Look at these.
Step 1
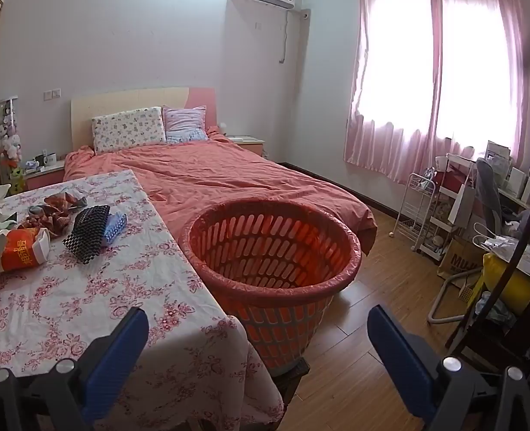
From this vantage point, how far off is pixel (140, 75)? 2.12 m.
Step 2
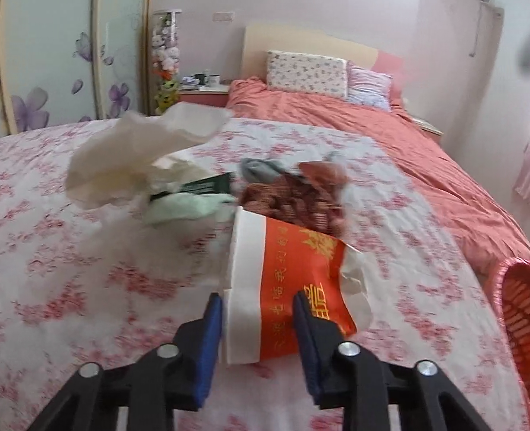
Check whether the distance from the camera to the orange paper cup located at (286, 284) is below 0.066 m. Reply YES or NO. NO.
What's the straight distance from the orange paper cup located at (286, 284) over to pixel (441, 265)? 0.19 m.
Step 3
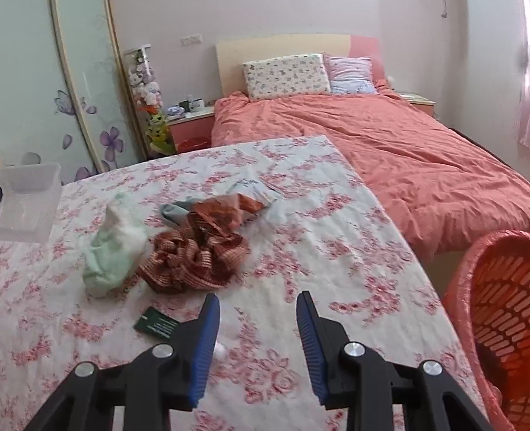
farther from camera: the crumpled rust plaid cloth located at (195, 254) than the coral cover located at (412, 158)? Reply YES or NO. NO.
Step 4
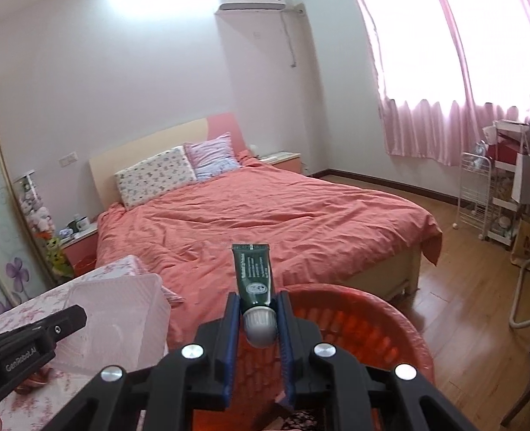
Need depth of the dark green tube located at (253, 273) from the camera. 0.13 m.
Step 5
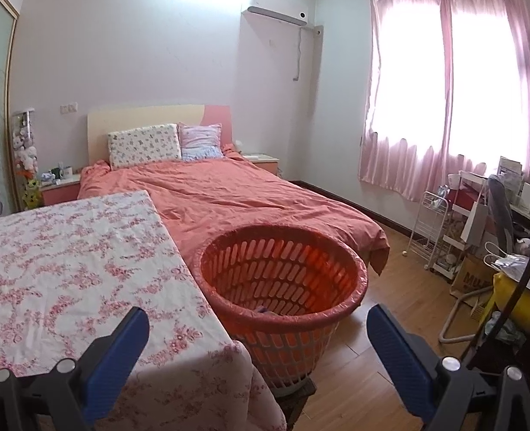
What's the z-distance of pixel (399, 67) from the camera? 2.06 m.
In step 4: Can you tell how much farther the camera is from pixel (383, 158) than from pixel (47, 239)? 0.69 m.
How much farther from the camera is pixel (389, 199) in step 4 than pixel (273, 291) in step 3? 0.93 m.
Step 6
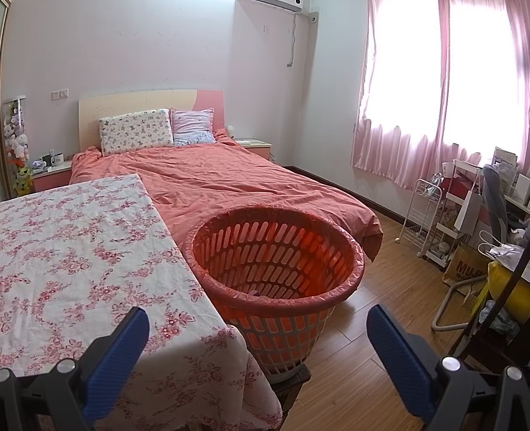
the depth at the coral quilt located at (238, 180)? 1.52 m.
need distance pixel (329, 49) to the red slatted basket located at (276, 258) 3.10 m.
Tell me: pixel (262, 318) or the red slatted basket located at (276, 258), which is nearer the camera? Pixel (262, 318).
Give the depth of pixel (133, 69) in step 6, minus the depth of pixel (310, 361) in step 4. 1.97 m.
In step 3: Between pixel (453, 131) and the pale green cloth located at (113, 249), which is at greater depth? Pixel (453, 131).
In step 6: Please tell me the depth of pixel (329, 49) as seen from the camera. 2.70 m.
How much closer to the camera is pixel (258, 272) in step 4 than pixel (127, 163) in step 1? 1.53 m.
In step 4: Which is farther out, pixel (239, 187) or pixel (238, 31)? Pixel (238, 31).
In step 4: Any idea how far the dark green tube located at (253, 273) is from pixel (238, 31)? 3.06 m.
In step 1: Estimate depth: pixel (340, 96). 2.67 m.
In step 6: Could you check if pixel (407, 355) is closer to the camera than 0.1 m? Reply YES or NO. YES.
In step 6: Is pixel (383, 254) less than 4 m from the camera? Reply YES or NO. YES.
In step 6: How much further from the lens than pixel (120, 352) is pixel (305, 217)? 0.43 m.
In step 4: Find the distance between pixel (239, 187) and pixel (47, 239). 1.84 m.
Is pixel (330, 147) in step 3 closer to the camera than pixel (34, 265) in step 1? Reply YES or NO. NO.
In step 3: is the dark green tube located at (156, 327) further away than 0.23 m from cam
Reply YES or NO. NO.
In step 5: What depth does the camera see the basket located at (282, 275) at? 0.56 m.
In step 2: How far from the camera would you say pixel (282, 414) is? 0.11 m.
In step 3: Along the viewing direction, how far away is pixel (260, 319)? 0.18 m.
